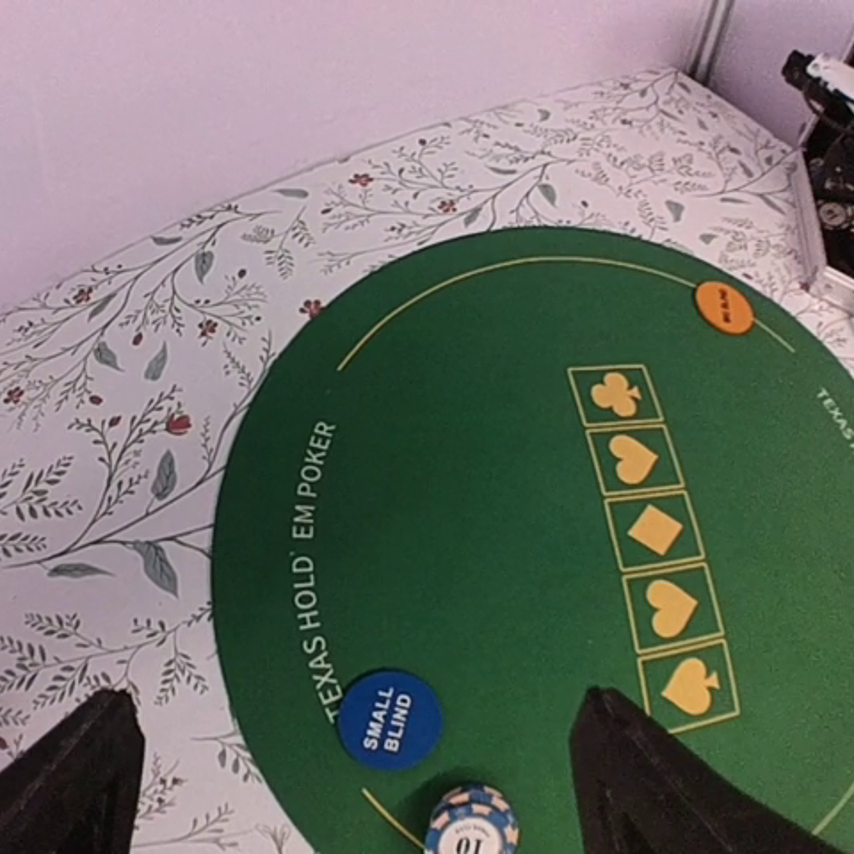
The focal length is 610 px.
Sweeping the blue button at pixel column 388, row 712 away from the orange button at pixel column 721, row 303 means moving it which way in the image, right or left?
left
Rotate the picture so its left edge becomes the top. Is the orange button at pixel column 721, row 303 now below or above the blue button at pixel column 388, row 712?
below
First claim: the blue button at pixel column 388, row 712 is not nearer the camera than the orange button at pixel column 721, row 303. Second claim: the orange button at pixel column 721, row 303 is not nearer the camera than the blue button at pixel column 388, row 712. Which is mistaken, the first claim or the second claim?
the first claim
